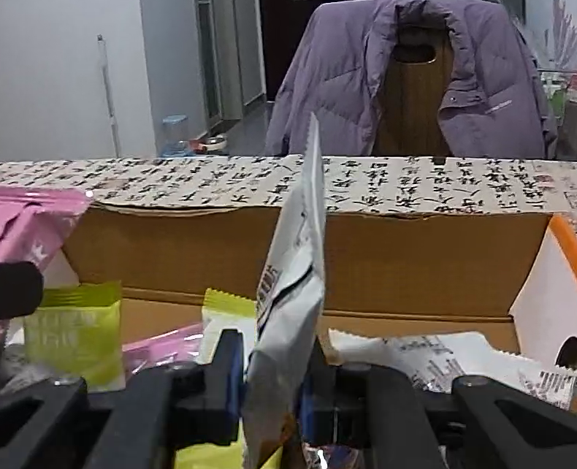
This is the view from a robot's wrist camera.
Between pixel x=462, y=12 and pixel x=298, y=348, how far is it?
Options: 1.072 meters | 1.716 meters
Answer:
1.072 meters
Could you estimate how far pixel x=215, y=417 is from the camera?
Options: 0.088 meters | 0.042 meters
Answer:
0.088 meters
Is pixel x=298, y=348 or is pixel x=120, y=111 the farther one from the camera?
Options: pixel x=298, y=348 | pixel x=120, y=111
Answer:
pixel x=120, y=111
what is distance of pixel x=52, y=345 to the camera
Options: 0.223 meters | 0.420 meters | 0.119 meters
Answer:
0.223 meters
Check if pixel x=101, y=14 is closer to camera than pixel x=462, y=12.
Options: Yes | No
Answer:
No
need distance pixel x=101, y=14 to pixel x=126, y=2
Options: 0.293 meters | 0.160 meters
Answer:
0.160 meters
